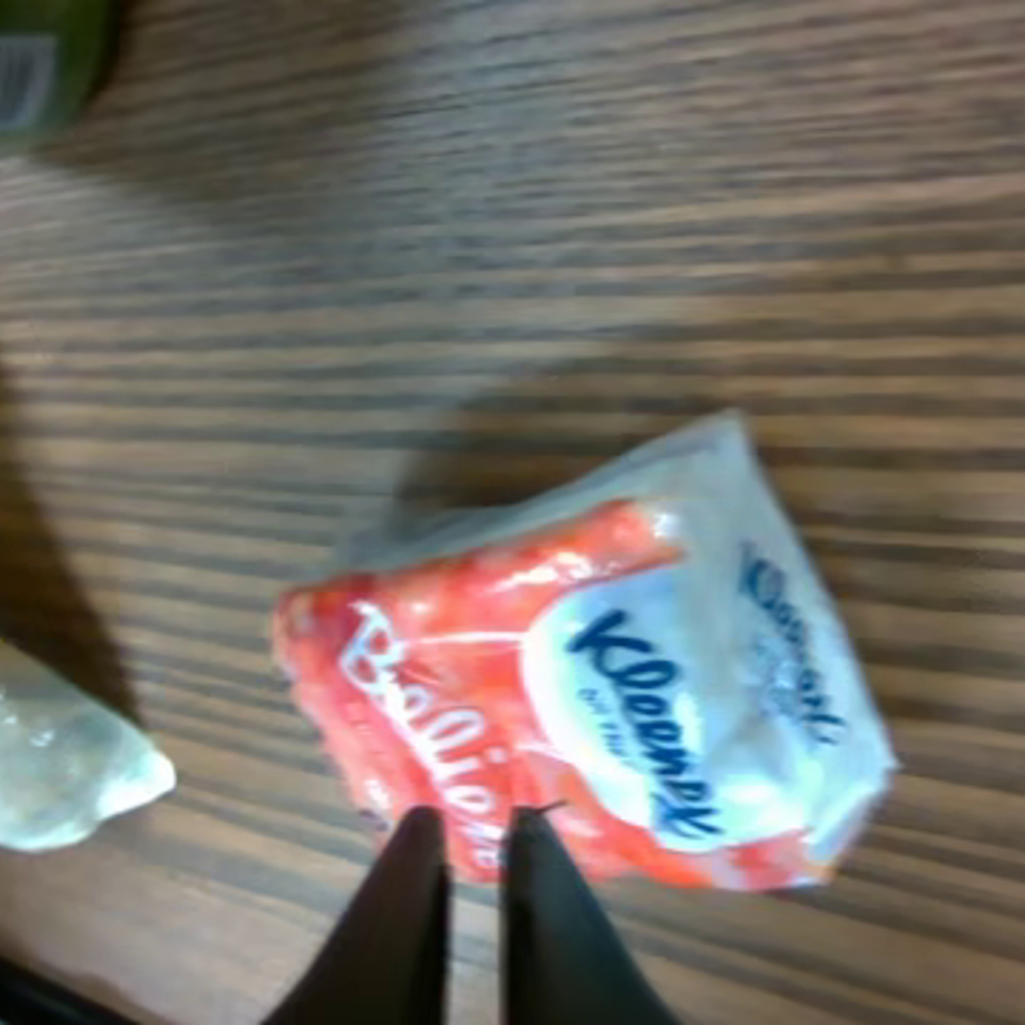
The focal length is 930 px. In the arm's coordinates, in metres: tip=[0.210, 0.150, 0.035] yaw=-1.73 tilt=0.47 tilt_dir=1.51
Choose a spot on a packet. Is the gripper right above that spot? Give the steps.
Packet: pixel (576, 653)
Going straight down, the gripper lands at: (533, 759)
Gap right in the image ≈ 0.005 m
Gap up in the image ≈ 0.016 m
Image right, in the arm's axes = (cos(yaw), sin(yaw)) = (cos(-1.73), sin(-1.73)) = (-0.159, -0.987)
Image up, in the arm's axes = (-sin(yaw), cos(yaw)) = (0.987, -0.159)
Move = gap right * image right + gap up * image up = 0.005 * (-0.159, -0.987) + 0.016 * (0.987, -0.159) = (0.015, -0.007) m
Goal = tip + move = (0.210, 0.150) + (0.015, -0.007) = (0.225, 0.143) m
Length of the move = sqrt(0.015^2 + (-0.007)^2) = 0.017 m
Lined up (within 0.02 m)? 0.017 < 0.02, so yes
